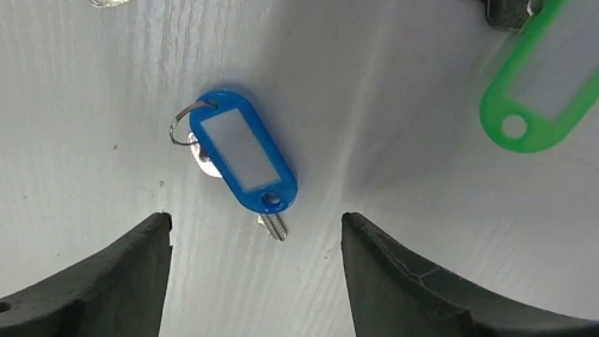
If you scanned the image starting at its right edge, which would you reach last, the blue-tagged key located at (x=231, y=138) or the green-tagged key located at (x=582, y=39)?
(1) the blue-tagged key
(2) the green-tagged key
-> (1)
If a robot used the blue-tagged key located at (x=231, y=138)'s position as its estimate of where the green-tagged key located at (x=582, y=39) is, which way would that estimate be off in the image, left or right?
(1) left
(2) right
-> (1)
